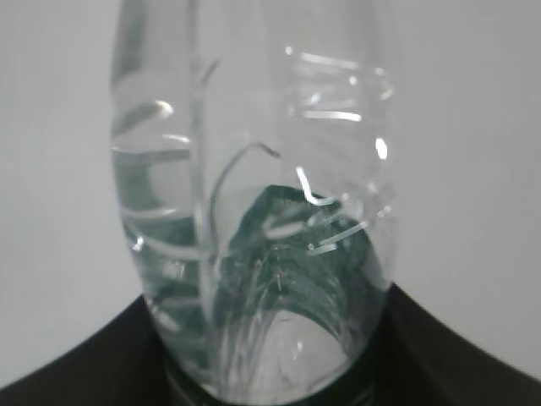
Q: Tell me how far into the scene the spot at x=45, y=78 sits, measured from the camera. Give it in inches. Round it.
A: 13
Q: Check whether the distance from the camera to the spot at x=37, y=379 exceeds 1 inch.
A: yes
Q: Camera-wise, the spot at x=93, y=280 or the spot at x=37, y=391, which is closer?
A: spot at x=37, y=391
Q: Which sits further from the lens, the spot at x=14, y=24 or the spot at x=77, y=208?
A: spot at x=77, y=208
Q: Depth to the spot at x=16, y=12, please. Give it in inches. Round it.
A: 12
